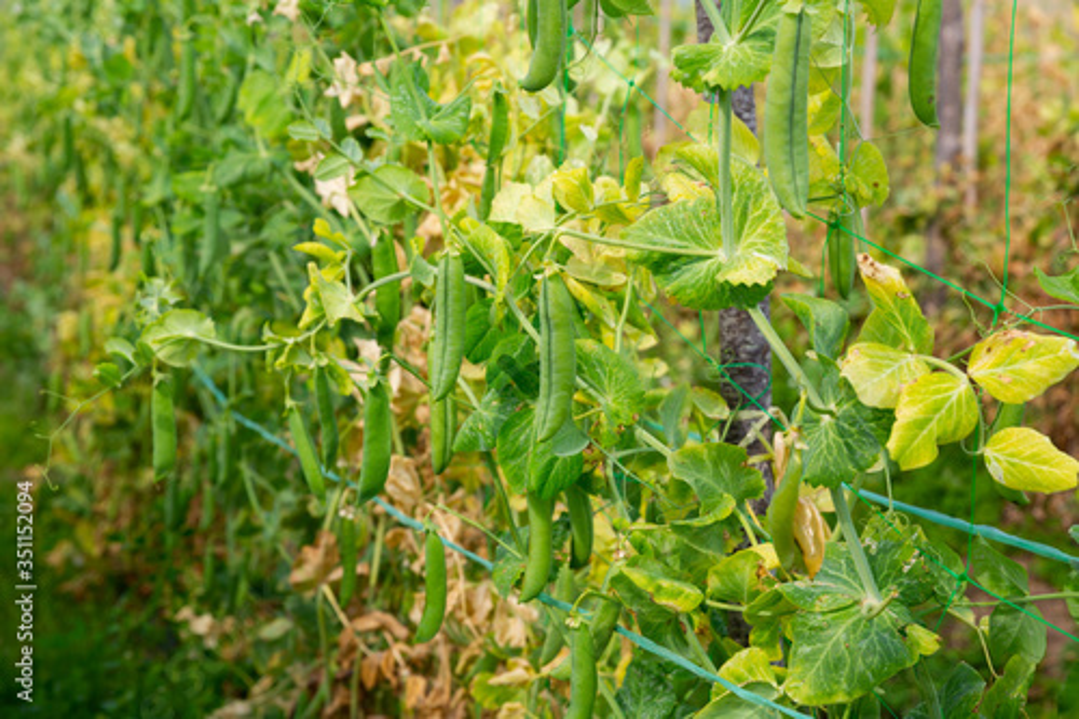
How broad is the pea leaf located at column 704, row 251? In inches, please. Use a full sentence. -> The width across the pea leaf located at column 704, row 251 works out to 2.0 inches.
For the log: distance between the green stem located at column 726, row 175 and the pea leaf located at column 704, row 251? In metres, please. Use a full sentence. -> The distance of the green stem located at column 726, row 175 from the pea leaf located at column 704, row 251 is about 0.045 metres.
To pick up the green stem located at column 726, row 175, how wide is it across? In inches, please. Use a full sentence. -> The real-world width of the green stem located at column 726, row 175 is close to 0.2 inches.
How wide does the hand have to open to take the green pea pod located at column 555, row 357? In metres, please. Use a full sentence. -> From the image, the width of the green pea pod located at column 555, row 357 is estimated at 0.016 metres.
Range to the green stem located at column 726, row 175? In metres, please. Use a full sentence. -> From where the picture was taken, the green stem located at column 726, row 175 is about 0.653 metres away.
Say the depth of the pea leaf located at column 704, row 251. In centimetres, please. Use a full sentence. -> Looking through the camera, the pea leaf located at column 704, row 251 is about 68.5 centimetres away.
